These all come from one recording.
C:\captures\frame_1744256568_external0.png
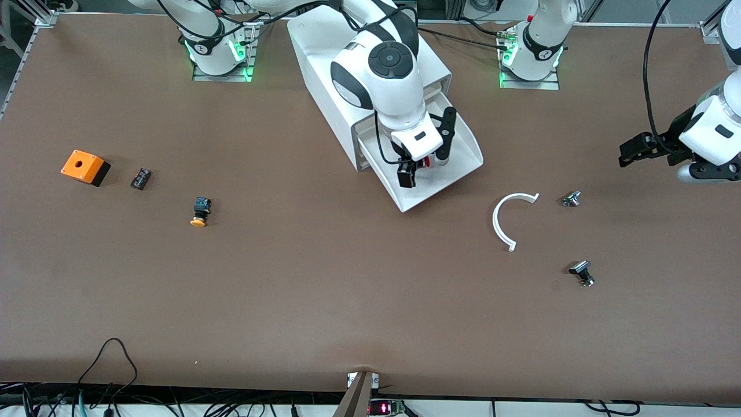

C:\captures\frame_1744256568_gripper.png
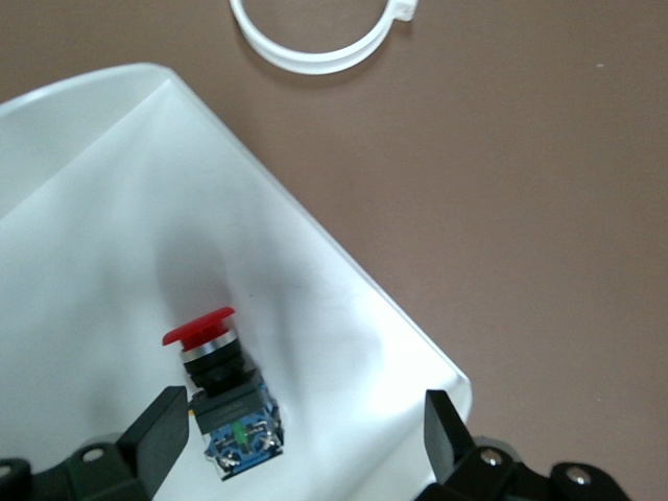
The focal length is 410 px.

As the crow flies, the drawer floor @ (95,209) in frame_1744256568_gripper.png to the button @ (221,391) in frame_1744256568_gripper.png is 0.131 m.
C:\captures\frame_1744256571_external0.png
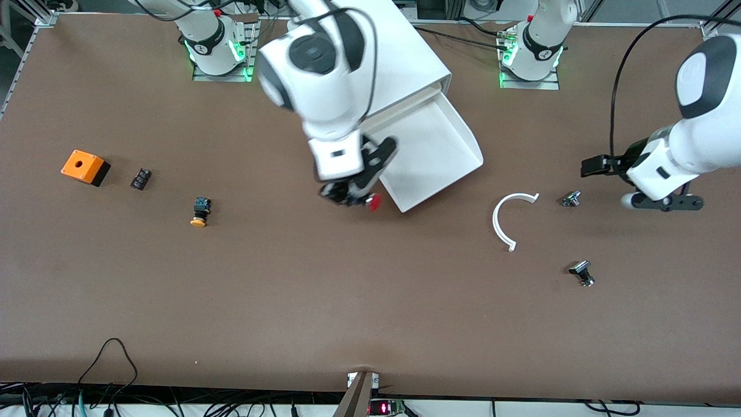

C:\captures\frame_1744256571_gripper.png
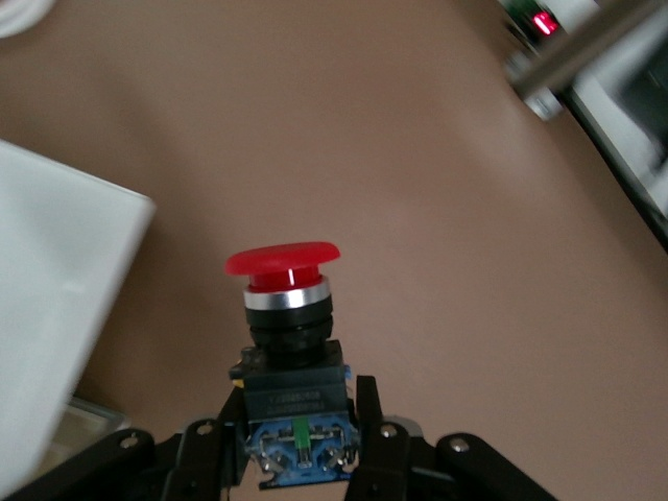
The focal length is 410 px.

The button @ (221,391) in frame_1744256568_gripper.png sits 0.208 m from the camera.
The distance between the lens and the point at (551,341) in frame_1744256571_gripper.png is 0.465 m.
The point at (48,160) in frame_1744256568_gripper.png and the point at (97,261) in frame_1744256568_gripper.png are 0.066 m apart.
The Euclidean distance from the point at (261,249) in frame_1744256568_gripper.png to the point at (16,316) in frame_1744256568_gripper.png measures 0.141 m.
